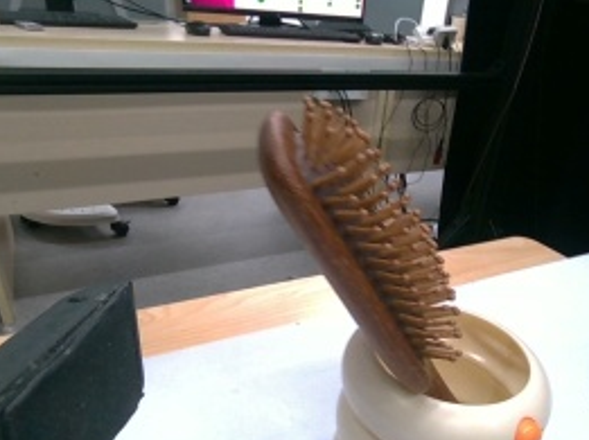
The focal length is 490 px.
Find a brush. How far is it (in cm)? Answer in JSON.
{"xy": [357, 224], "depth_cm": 16.6}
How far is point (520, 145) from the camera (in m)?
1.390
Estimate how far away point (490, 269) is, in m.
0.563
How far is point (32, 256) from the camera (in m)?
1.674
